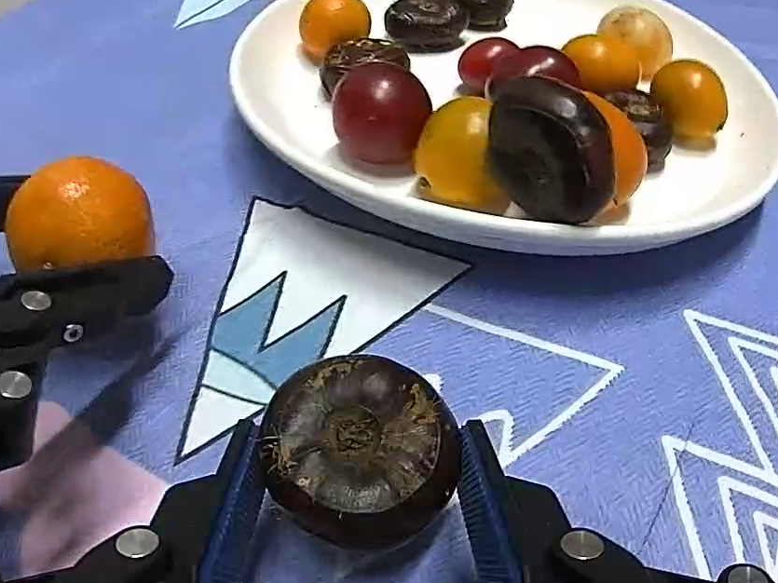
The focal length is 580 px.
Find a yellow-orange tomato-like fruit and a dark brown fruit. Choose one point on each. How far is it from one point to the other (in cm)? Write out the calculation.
Yellow-orange tomato-like fruit: pixel (687, 87), depth: about 20.7 cm
Dark brown fruit: pixel (361, 444), depth: about 10.8 cm
Gap in the image plane: about 18.2 cm
Depth gap = 20.7 - 10.8 = 9.9 cm
Straight-line distance = sqrt(gap in the image plane^2 + depth gap^2) = sqrt(18.2^2 + 9.9^2) = 20.7 cm
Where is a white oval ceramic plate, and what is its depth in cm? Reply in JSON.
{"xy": [697, 192], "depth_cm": 20.3}
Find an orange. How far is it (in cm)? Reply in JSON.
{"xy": [81, 213], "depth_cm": 13.7}
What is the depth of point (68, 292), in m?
0.126
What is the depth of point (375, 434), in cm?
11.0
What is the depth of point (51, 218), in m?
0.134
